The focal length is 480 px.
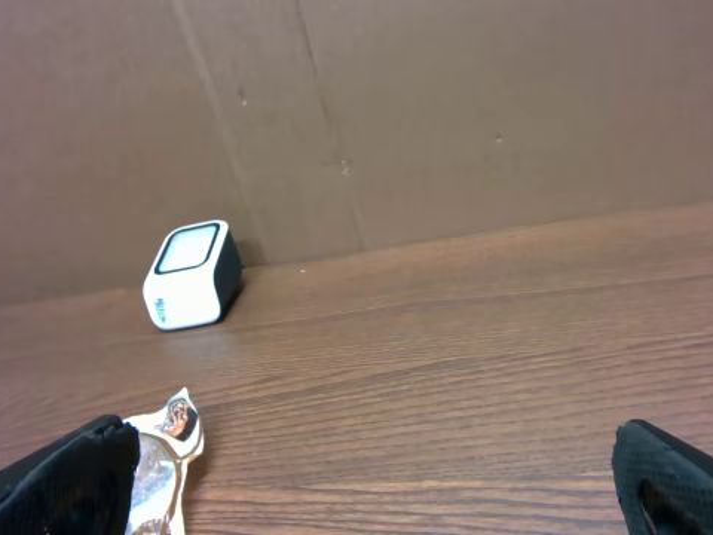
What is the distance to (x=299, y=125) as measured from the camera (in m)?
0.603

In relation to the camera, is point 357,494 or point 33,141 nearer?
point 357,494

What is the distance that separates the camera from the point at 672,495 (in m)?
0.076

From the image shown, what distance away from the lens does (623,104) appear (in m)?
0.511

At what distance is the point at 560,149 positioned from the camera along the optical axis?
546 millimetres

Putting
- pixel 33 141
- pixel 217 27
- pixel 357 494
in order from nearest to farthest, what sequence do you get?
pixel 357 494, pixel 217 27, pixel 33 141

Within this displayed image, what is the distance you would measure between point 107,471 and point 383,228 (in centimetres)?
56.8

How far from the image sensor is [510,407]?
0.336m

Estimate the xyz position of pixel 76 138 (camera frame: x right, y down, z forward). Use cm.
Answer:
(-38.7, -17.8, 68.6)

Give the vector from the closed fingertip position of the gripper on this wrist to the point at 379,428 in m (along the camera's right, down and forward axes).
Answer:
(0.012, 0.084, 0.258)

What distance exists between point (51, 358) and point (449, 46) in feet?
1.965

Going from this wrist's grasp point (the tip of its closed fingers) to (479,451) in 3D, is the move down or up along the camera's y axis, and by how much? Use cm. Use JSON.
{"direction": "down", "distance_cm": 8.5}

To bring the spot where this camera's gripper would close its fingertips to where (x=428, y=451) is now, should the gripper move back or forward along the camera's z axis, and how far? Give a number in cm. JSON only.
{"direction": "forward", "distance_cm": 22.7}

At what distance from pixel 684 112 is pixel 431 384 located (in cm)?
41.5

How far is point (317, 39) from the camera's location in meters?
0.552

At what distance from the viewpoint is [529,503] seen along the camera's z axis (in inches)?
10.54

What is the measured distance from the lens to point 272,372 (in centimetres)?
45.3

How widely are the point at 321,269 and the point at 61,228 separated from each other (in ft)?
1.423

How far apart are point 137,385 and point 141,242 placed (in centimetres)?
30.8

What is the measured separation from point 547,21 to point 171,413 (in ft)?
1.707

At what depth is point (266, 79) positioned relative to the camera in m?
0.586

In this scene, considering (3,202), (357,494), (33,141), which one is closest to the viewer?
(357,494)

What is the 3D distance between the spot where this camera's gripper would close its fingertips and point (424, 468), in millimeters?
238

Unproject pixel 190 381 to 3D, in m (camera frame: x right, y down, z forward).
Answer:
(-0.160, 0.110, 0.477)

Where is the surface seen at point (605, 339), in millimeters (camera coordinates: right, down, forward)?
(198, 57, 370)

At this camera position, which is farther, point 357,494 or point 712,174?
point 712,174

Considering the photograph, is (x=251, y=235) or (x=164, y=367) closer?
(x=164, y=367)
